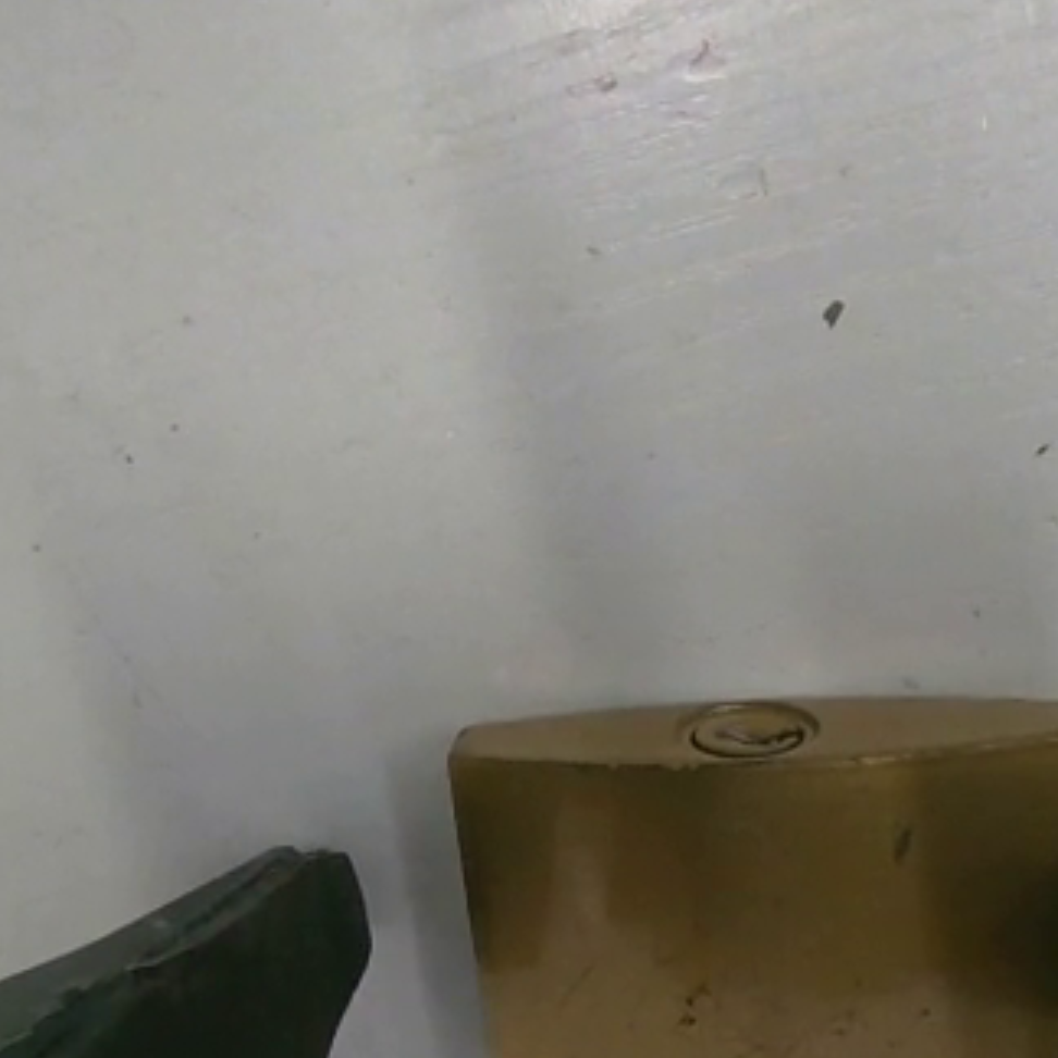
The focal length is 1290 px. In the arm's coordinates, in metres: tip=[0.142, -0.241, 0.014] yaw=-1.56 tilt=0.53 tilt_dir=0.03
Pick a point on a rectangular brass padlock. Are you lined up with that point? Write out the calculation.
Rectangular brass padlock: pixel (772, 929)
Where the gripper would land: (714, 876)
Offset right in the image ~ 0.006 m
Offset up in the image ~ 0.002 m
Image right, in the arm's axes = (cos(yaw), sin(yaw)) = (cos(-1.56), sin(-1.56)) = (0.011, -1.000)
Image up, in the arm's axes = (-sin(yaw), cos(yaw)) = (1.000, 0.011)
Move = offset right * image right + offset up * image up = 0.006 * (0.011, -1.000) + 0.002 * (1.000, 0.011) = (0.002, -0.006) m
New position = tip + move = (0.142, -0.241) + (0.002, -0.006) = (0.144, -0.247) m
Distance to move = sqrt(0.002**2 + (-0.006)**2) = 0.006 m
Lined up (within 0.02 m)? 0.006 < 0.02, so yes
